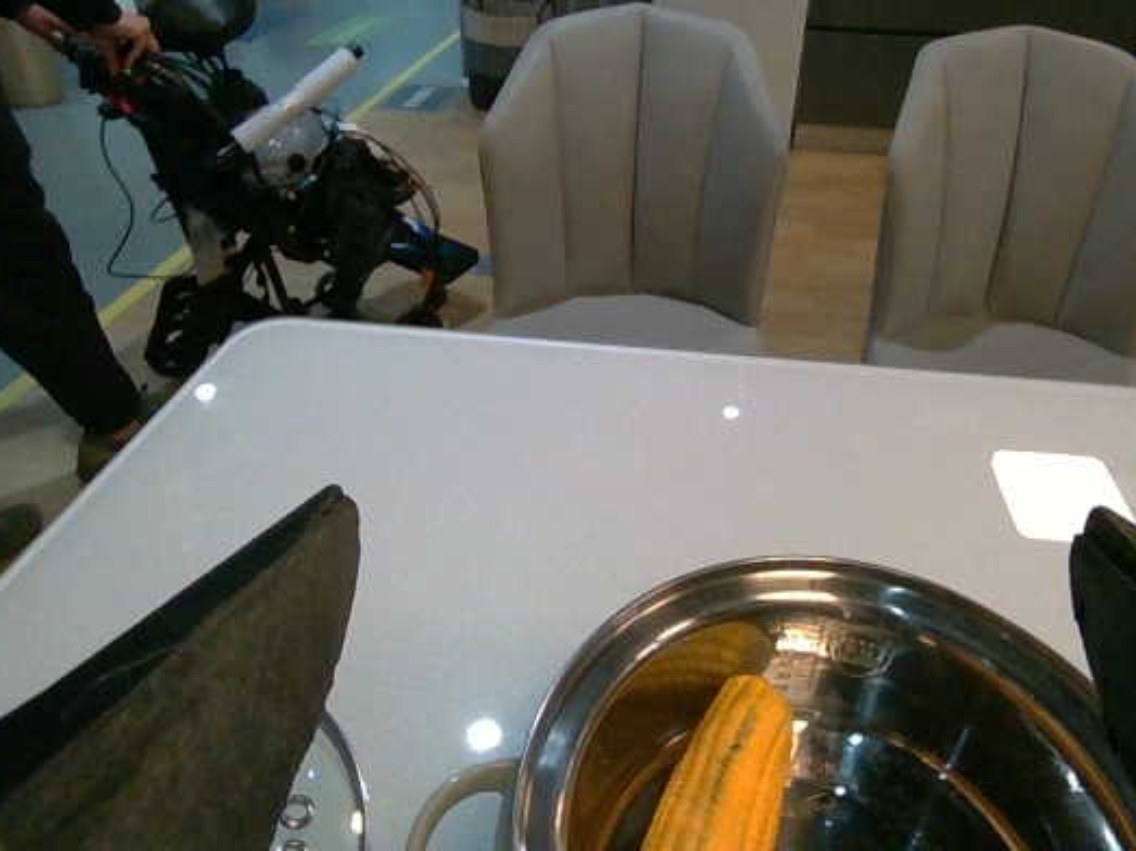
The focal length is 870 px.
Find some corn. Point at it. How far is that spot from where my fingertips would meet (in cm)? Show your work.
Where the fingertips would meet: at (708, 525), depth ≈ 10.2 cm
Corn: at (726, 793), depth ≈ 33.3 cm
Ahead = object depth − fingertip depth = 33.3 − 10.2 = 23.1 cm
Right of the fingertips ≈ 2.7 cm
Down from the fingertips ≈ 15.3 cm
Distance = √(ahead² + right² + down²) = √(23.1² + 2.7² + 15.3²) = 27.8 cm
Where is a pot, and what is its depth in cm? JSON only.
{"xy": [594, 680], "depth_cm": 34.0}
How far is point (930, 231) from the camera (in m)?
1.317
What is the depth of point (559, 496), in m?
0.637
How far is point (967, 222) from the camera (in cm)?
133.1
